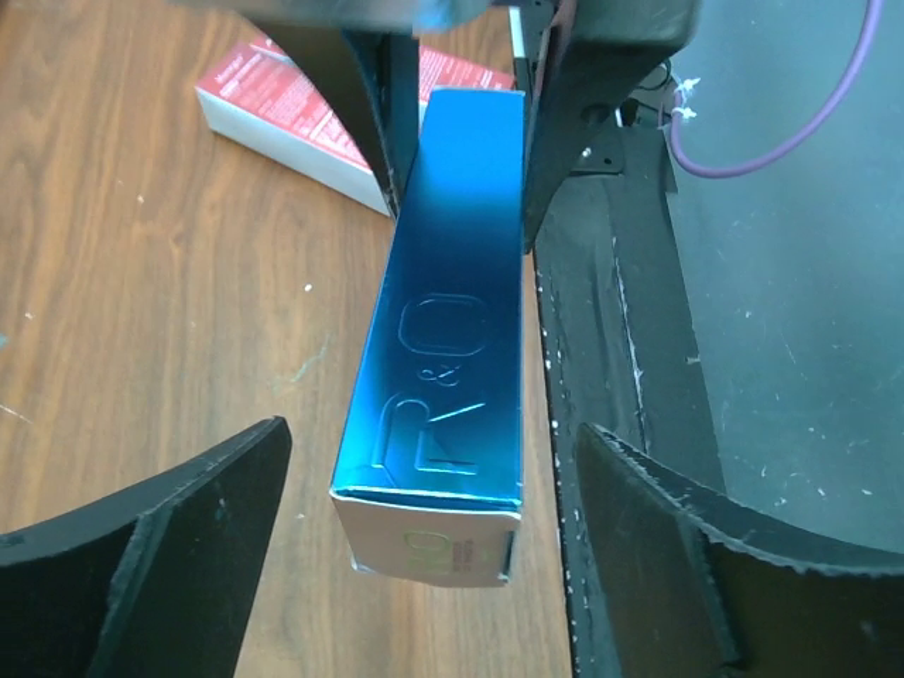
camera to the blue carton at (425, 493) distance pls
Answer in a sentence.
Measured from the camera, the blue carton at (425, 493) is 112 mm away.
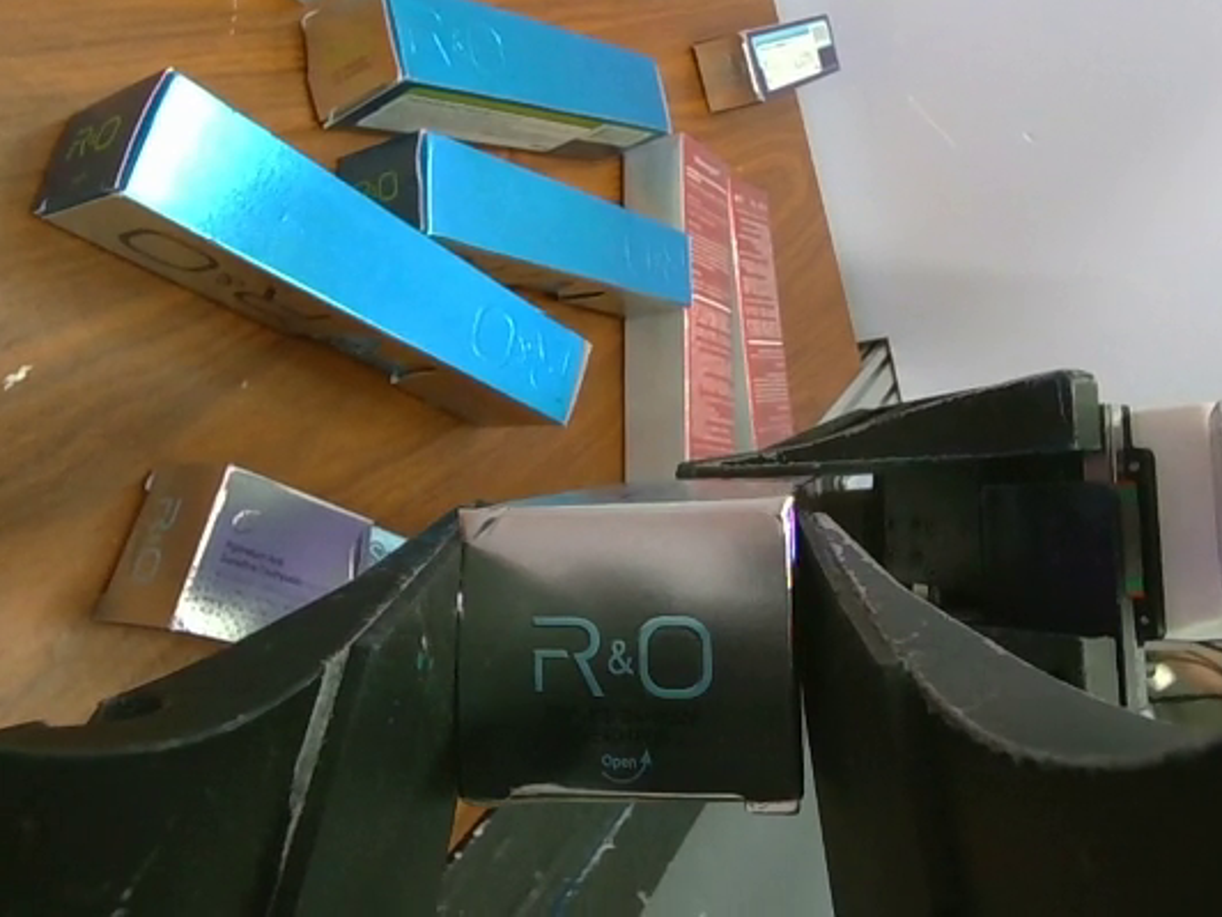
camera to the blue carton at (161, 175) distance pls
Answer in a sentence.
Measured from the camera, the blue carton at (161, 175) is 237 mm away.
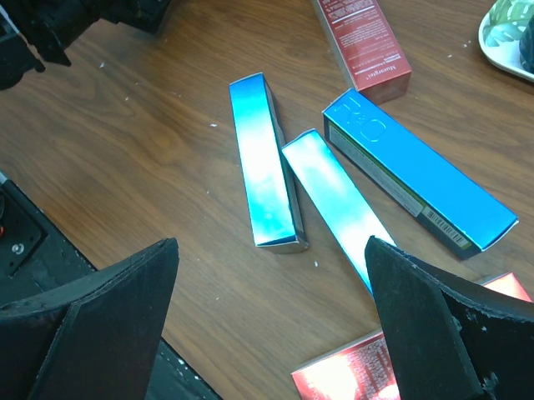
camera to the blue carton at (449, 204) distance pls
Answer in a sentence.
Measured from the camera, the blue carton at (449, 204) is 270 mm away.
